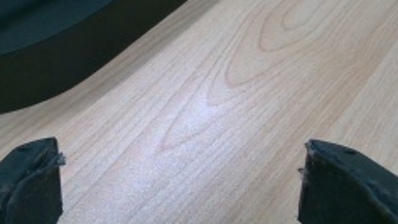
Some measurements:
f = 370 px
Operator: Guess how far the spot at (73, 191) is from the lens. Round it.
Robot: The depth is 13cm.
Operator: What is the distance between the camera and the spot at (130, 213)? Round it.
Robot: Close to 13cm.
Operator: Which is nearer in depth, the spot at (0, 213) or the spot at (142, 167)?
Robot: The spot at (0, 213) is nearer.
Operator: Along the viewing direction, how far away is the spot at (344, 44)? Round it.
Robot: Its depth is about 19cm.
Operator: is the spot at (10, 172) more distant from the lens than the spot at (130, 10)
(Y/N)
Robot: N.
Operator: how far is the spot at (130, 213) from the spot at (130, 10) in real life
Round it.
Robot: roughly 10cm
